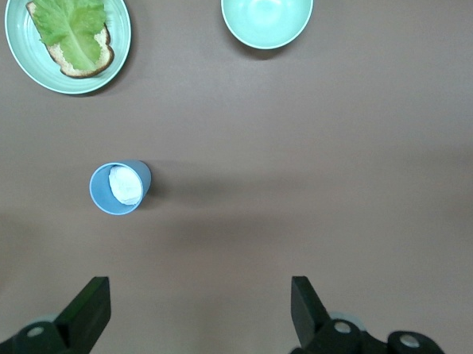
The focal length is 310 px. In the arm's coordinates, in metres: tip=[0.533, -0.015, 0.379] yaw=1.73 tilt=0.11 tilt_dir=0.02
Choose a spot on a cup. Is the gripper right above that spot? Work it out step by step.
Cup: at (101, 191)
Where the gripper would land: (218, 160)
Offset right in the picture ~ -0.186 m
Offset up in the picture ~ -0.037 m
Picture right, in the arm's axes = (cos(yaw), sin(yaw)) = (cos(1.73), sin(1.73)) = (-0.159, 0.987)
Picture up, in the arm's axes = (-sin(yaw), cos(yaw)) = (-0.987, -0.159)
Move = offset right * picture right + offset up * picture up = -0.186 * (-0.159, 0.987) + (-0.037) * (-0.987, -0.159) = (0.066, -0.178) m
New position = tip + move = (0.533, -0.015) + (0.066, -0.178) = (0.599, -0.193) m
Distance to move = sqrt(0.066**2 + (-0.178)**2) = 0.190 m
Lined up (within 0.02 m)? 0.190 >= 0.02, so no
